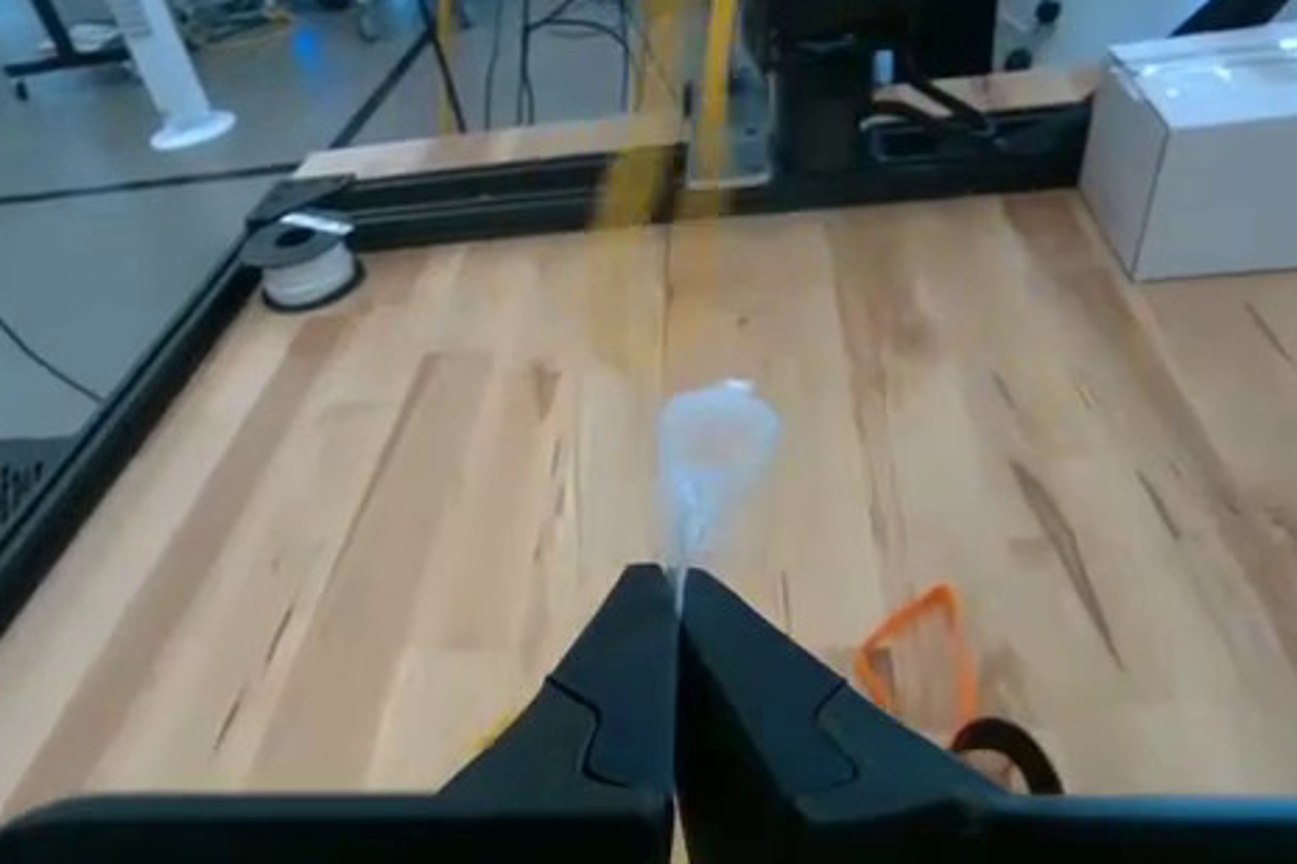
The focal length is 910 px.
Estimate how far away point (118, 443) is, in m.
0.46
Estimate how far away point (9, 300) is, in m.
2.44
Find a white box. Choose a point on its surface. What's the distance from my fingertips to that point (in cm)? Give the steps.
Where the fingertips would meet: at (675, 615), depth ≈ 11.0 cm
White box: at (1284, 141), depth ≈ 38.8 cm
Forward = object depth - fingertip depth = 38.8 - 11.0 = 27.8 cm
Right of the fingertips ≈ 29.0 cm
Down from the fingertips ≈ -15.6 cm
Total distance = sqrt(forward^2 + right^2 + down^2) = sqrt(27.8^2 + 29.0^2 + (-15.6)^2) = 43.1 cm
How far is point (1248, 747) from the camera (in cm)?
26.2
